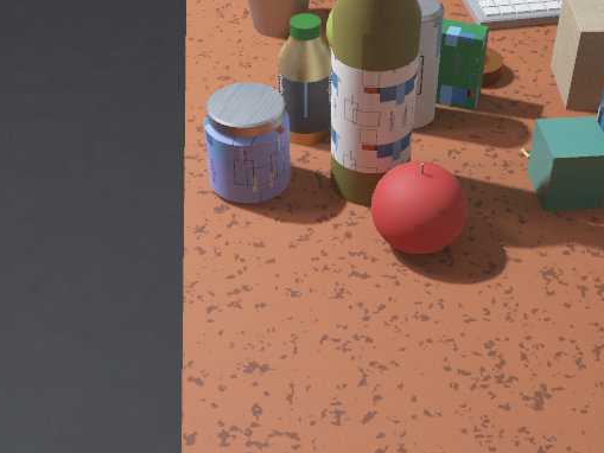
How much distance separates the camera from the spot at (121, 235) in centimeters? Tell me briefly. Its depth is about 202.9 cm.
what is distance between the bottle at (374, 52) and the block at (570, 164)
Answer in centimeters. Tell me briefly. About 21.1 cm, straight-line.
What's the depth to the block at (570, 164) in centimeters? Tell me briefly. 85.8 cm or so.
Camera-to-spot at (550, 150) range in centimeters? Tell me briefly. Looks like 86.2 cm.
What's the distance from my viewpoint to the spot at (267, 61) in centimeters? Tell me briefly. It's about 109.9 cm away.
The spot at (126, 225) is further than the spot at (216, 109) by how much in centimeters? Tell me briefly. About 119.2 cm.
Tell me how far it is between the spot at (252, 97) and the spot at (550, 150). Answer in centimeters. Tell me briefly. My estimate is 27.4 cm.
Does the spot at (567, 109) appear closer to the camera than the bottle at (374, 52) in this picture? No.
